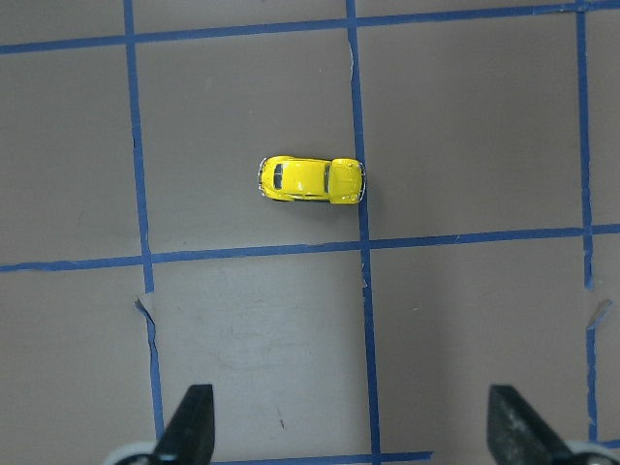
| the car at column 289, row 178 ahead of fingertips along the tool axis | 0.303 m. |
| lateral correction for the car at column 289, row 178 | Left. |
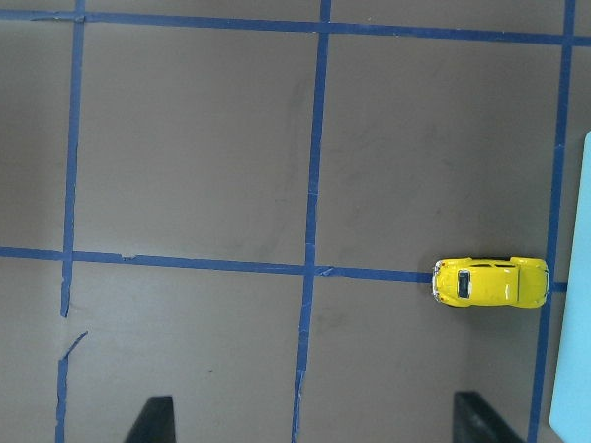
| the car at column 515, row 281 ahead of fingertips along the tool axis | 0.257 m. |
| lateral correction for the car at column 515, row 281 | Right. |
